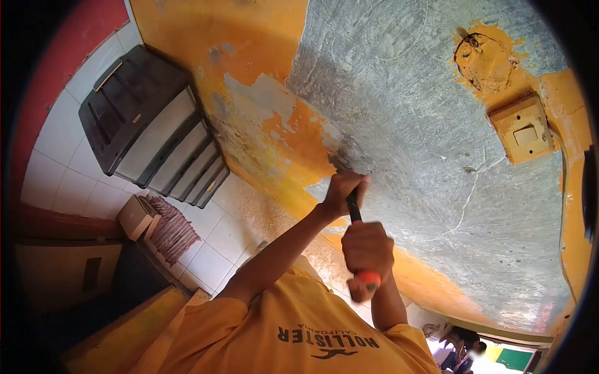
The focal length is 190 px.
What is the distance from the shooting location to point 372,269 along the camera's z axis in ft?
0.69

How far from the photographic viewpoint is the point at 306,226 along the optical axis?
1.349 ft

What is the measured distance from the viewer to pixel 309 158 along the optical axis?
0.55m

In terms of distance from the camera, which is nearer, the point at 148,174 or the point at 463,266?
the point at 463,266

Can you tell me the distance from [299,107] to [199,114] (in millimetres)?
482

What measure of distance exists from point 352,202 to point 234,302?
0.27 metres

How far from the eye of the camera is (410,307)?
167.7 centimetres

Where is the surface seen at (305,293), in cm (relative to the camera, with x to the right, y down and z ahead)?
(0.3, 23.4, 41.0)

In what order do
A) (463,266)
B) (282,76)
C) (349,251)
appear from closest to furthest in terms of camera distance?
1. (349,251)
2. (282,76)
3. (463,266)

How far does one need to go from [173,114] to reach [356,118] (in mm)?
576

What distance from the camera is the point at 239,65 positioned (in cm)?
34.1

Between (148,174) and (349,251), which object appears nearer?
(349,251)

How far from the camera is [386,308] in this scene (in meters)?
0.30

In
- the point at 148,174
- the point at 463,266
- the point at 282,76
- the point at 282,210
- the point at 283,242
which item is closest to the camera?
the point at 282,76

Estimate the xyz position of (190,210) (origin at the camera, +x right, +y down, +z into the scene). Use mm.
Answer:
(-915, 136, 1354)

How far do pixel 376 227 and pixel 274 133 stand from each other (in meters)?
0.41

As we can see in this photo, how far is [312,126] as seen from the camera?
40.1 centimetres

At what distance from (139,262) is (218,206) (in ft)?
2.72

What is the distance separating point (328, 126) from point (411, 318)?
2.58m

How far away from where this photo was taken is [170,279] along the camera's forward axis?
1168 mm

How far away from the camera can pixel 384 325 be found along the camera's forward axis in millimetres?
322

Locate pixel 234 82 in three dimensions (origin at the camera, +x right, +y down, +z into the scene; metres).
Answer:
(-0.176, -0.284, 0.405)

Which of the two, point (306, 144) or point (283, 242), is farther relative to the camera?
point (306, 144)
